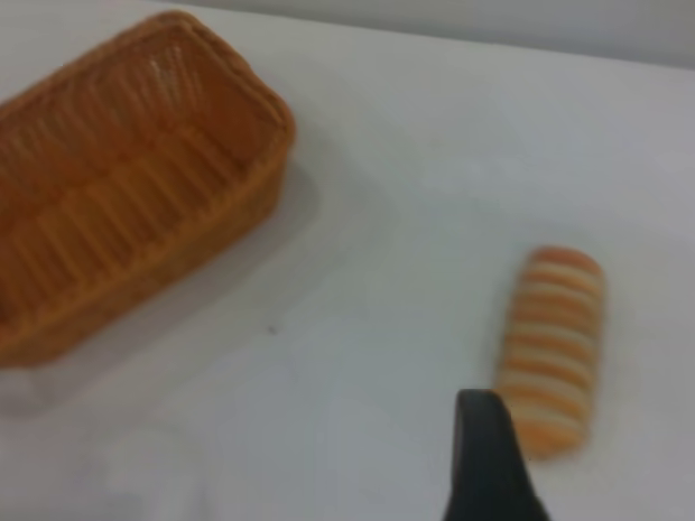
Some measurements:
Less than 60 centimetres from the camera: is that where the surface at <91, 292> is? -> yes
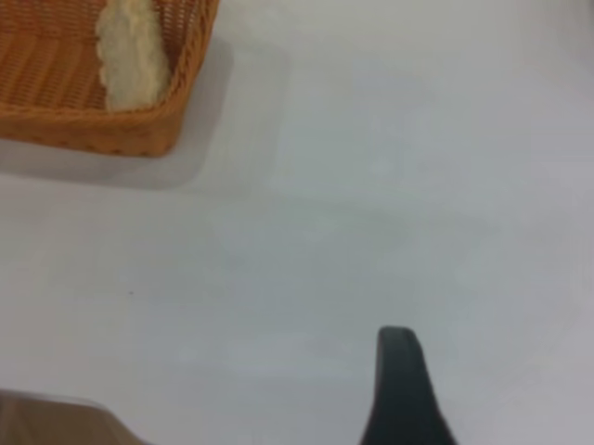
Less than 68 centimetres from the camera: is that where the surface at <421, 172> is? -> yes
